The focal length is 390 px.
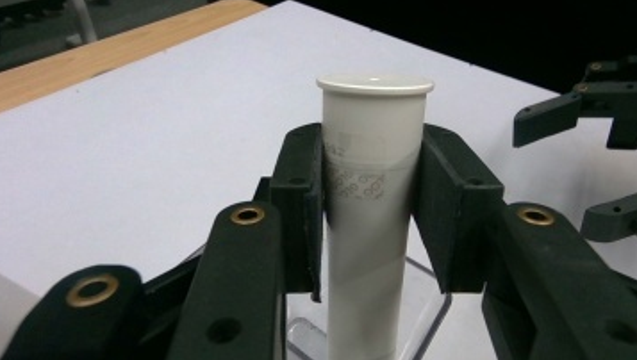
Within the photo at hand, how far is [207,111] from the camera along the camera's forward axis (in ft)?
1.056

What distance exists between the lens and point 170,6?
211.7cm

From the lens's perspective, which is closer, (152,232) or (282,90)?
(152,232)

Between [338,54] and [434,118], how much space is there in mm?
136

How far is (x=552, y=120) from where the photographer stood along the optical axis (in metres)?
0.222

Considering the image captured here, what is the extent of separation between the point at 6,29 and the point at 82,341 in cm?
227.0

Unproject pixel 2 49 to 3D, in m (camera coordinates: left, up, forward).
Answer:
(1.290, 0.539, 1.647)

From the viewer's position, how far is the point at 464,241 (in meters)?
0.078

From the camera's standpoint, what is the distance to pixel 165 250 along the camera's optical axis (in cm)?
22.5

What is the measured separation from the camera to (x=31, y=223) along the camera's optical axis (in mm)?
233

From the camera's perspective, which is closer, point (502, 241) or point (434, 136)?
point (502, 241)

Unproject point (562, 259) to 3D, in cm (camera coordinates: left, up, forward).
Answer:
(-4.0, -1.3, 6.1)

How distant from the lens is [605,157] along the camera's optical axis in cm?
30.6

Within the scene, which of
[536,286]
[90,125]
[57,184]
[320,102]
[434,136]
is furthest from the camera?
[320,102]

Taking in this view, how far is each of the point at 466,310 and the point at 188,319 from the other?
18.9 cm

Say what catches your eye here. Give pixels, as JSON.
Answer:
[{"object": "white tube", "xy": [373, 164]}, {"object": "clear plastic box", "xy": [427, 318]}]

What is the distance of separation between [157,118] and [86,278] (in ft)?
0.889

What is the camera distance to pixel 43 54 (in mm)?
1638
